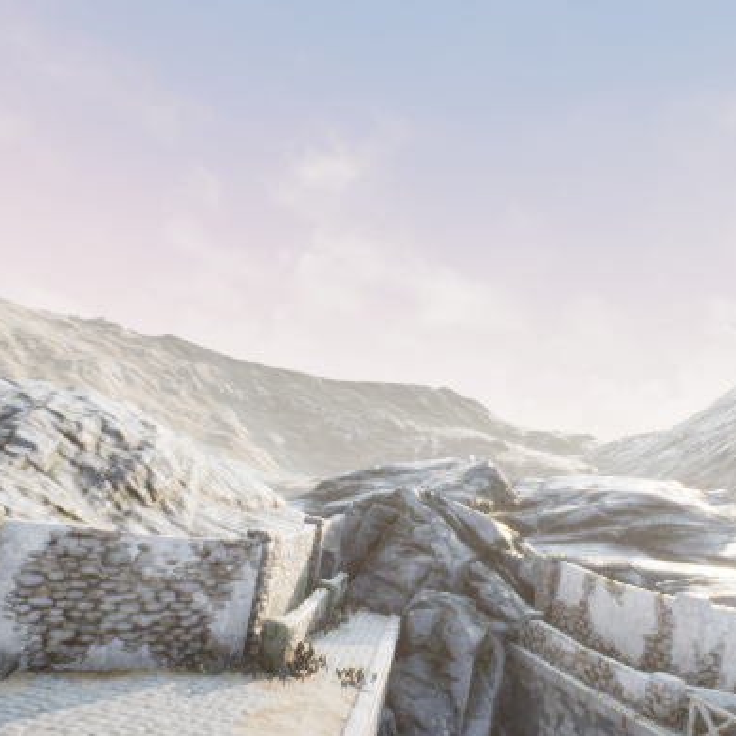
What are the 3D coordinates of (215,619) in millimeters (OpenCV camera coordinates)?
(-3605, 6147, 14469)

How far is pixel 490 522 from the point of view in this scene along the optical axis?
24.7 m

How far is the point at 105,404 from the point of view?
2700 centimetres

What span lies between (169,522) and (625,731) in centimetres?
1477

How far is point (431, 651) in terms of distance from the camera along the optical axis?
19.9m

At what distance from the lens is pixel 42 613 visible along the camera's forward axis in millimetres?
12934

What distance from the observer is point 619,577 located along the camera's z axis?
23237 millimetres

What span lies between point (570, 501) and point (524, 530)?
437 centimetres

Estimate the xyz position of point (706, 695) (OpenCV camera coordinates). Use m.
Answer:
(8.61, 8.39, 14.15)

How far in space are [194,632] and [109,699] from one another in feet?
8.60

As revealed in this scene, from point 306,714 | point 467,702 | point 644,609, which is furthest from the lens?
point 467,702

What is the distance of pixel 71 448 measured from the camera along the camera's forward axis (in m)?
21.4

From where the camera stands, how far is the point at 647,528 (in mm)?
28964

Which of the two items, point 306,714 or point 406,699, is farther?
point 406,699

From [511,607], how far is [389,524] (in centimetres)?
601

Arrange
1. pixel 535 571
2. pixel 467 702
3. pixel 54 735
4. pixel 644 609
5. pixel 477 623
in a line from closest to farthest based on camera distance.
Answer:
pixel 54 735 < pixel 644 609 < pixel 467 702 < pixel 477 623 < pixel 535 571

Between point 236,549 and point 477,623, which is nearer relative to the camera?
point 236,549

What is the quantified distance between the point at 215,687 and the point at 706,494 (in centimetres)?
3091

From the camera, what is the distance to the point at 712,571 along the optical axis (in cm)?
2414

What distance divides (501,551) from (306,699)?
12234 millimetres

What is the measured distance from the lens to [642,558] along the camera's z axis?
83.9 ft

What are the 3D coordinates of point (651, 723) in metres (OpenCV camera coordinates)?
(7.07, 8.93, 13.92)

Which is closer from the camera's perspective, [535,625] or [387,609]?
[535,625]
